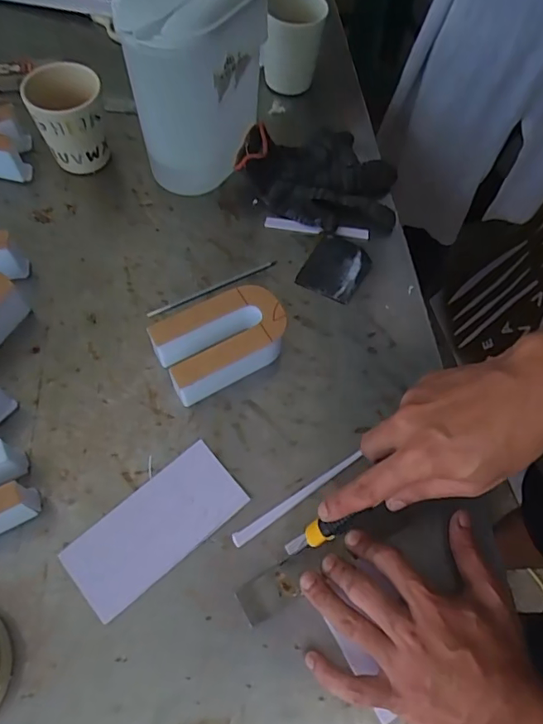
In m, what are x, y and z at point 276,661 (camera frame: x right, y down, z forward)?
(0.003, 0.212, 0.369)

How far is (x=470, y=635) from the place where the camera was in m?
0.34

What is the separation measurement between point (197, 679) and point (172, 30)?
0.48 metres

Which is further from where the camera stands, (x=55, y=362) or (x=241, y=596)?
(x=55, y=362)

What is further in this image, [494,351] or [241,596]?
[494,351]

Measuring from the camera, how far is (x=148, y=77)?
428mm

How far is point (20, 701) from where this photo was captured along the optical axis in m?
0.35

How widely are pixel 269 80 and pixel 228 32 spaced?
24.2 centimetres

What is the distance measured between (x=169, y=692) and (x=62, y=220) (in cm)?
44.2

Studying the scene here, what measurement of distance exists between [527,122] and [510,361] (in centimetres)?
49.2

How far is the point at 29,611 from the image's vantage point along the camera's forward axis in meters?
0.38

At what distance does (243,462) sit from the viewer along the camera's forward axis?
1.409 ft

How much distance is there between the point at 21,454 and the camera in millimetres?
424

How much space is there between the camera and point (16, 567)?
0.39 m

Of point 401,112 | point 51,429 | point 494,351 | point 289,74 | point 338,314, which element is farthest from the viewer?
point 494,351

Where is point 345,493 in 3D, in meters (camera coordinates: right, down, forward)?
(0.050, 0.088, 0.347)

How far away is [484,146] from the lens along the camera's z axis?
2.272ft

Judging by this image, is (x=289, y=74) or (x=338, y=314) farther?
(x=289, y=74)

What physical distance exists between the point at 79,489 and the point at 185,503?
3.39 inches

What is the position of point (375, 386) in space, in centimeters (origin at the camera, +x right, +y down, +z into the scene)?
(9.4, 2.2, 46.7)

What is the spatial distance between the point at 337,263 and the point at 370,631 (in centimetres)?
32.9

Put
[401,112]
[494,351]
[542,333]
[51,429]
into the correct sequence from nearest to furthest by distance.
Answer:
[542,333]
[51,429]
[401,112]
[494,351]

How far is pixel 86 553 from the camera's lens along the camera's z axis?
393mm
